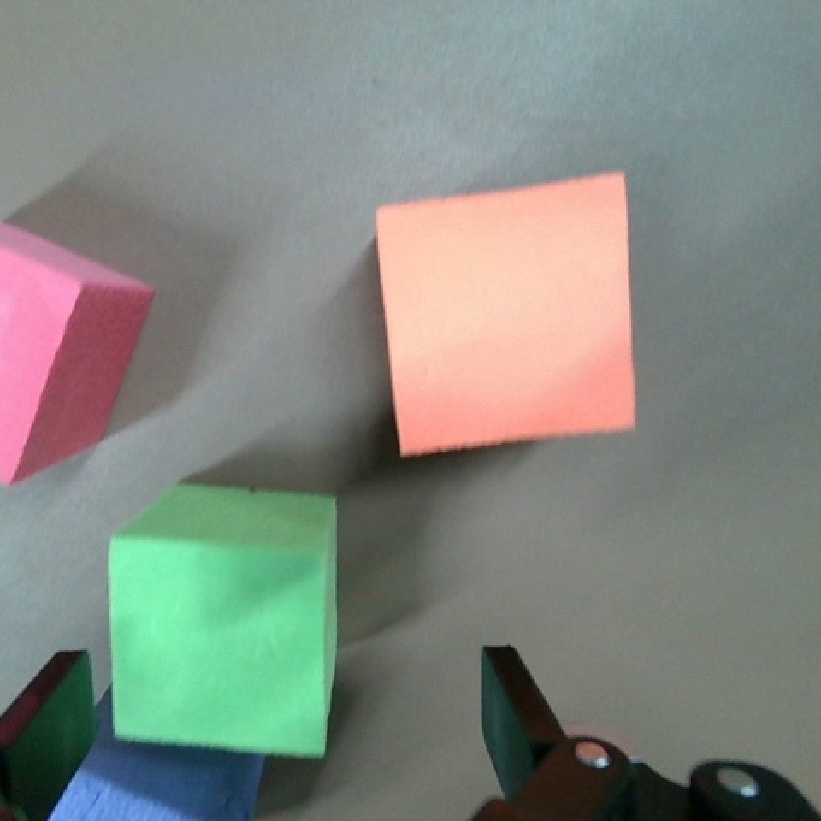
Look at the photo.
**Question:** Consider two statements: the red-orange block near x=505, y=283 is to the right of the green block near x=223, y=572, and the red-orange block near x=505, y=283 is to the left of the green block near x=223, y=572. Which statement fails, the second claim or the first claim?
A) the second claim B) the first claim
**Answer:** A

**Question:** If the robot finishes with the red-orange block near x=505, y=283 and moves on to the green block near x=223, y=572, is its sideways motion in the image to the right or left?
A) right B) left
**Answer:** B

